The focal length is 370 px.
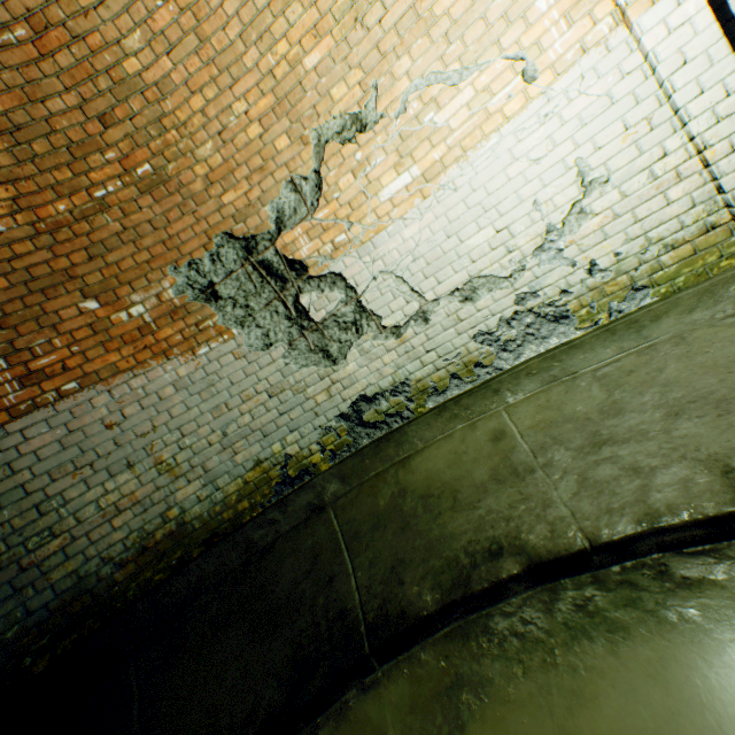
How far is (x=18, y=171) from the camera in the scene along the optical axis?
2730 mm

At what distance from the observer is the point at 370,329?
333cm

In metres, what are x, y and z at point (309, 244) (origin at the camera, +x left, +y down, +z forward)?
(0.52, -1.10, 3.28)

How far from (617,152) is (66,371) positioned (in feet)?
14.4

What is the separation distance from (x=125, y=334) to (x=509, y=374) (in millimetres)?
3258

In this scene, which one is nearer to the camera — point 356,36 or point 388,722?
point 388,722

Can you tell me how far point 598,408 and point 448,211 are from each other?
185cm

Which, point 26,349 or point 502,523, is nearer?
point 502,523

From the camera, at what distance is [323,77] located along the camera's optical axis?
2871 mm

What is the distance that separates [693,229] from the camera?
7.84 ft

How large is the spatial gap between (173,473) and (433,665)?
2.45 m

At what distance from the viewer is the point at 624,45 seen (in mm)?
2264

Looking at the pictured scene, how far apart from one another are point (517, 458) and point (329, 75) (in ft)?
10.6

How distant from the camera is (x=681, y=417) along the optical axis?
2.10m

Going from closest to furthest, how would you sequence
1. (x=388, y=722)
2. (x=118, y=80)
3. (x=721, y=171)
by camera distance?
(x=388, y=722), (x=721, y=171), (x=118, y=80)

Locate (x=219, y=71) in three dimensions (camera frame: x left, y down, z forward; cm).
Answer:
(114, -228, 283)

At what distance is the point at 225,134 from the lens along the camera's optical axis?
3045mm

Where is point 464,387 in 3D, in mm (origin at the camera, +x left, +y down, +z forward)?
(-857, 178, 3246)

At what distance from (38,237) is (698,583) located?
4539 millimetres

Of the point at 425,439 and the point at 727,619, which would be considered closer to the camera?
the point at 727,619

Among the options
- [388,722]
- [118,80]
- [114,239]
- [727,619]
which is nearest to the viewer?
[727,619]

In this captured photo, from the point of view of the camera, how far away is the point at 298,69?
2852mm

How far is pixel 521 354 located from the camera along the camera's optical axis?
3.06 m
